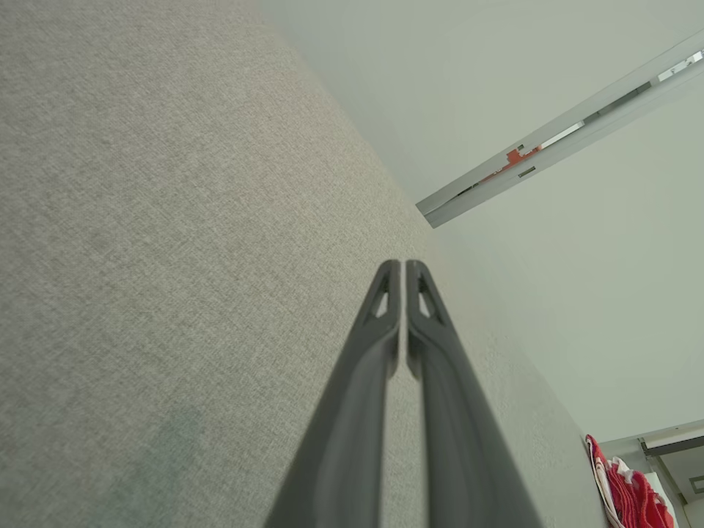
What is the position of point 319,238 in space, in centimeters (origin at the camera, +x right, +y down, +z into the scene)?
(-2.3, -1.9, 26.1)

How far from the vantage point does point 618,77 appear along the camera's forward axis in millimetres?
549

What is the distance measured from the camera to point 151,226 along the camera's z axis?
179mm

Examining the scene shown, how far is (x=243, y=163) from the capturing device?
240 millimetres

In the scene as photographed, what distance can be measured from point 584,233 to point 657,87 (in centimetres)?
30.1

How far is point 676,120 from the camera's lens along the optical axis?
1.836ft

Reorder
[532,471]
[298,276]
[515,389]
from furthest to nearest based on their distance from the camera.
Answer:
[515,389], [532,471], [298,276]

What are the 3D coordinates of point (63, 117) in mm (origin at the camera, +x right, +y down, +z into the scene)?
(-132, -67, 171)

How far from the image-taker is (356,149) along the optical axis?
38.3 centimetres

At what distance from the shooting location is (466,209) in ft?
2.512

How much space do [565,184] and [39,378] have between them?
79.4 centimetres

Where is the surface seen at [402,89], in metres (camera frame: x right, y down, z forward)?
(0.096, -0.334, 0.661)

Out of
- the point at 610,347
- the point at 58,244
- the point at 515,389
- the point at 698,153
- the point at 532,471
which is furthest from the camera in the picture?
the point at 610,347

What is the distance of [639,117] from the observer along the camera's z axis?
0.576 m

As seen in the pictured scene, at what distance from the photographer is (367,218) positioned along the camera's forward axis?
0.326 metres

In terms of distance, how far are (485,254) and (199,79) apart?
2.343ft

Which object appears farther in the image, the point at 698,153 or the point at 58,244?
the point at 698,153

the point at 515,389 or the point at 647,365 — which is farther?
the point at 647,365

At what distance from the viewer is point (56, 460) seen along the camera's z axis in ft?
0.414

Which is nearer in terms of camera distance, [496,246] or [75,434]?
[75,434]

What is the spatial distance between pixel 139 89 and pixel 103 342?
14.6 centimetres

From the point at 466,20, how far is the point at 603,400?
1076 mm

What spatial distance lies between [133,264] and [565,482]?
0.504 metres
